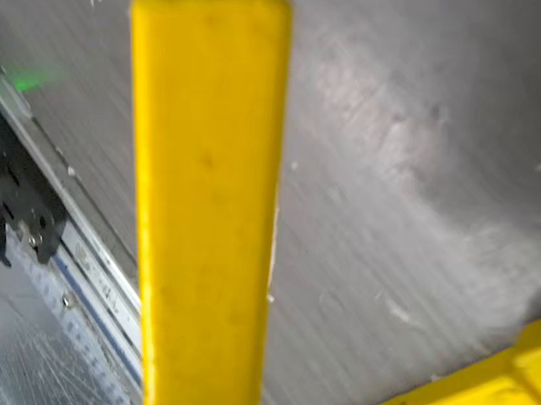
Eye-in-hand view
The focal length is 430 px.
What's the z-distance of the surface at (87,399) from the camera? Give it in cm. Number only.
35.7
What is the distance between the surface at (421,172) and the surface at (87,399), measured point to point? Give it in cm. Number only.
35.1
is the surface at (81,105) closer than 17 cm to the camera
No.
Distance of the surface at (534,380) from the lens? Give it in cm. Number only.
11.2
